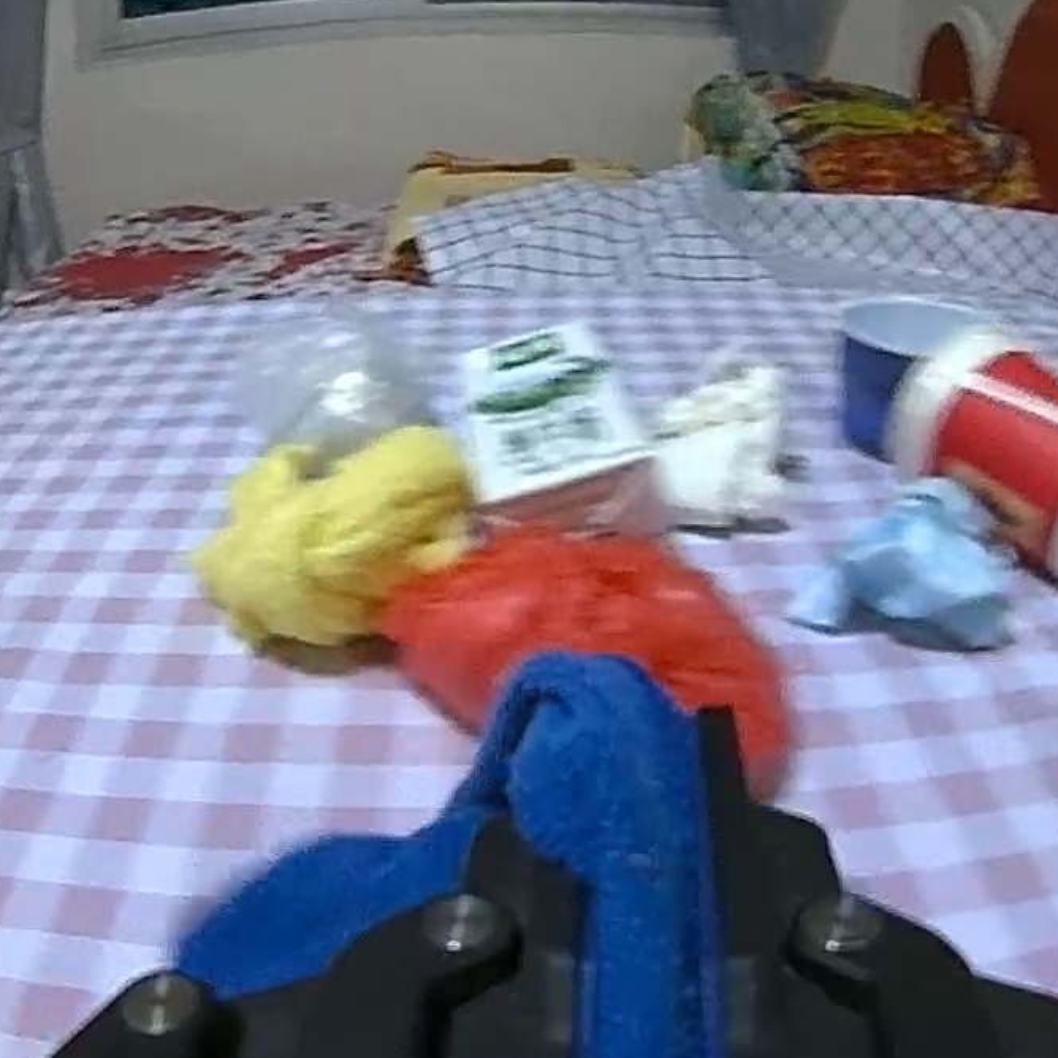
**Assuming x increases rightward, does the yellow cloth at x=308, y=556 have a smaller x-coordinate than the image's centre pixel?**
yes

**Suppose the yellow cloth at x=308, y=556 and a cup placed at the exact middle of the image trade positions. Which way does the cup travel, left or right?**
left

